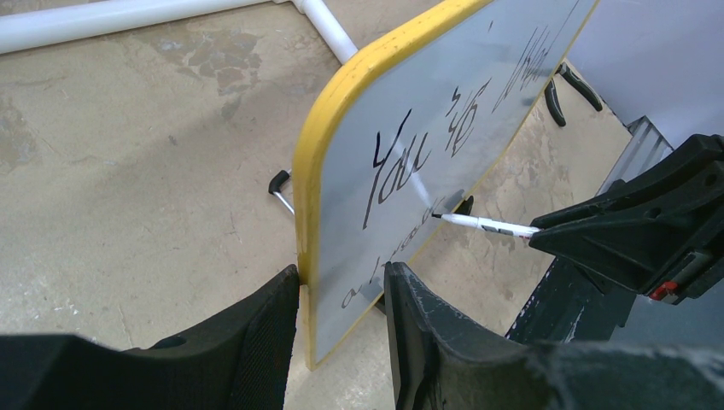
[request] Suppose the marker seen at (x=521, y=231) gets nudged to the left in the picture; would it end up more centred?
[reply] yes
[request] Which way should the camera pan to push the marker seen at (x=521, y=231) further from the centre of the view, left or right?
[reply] left
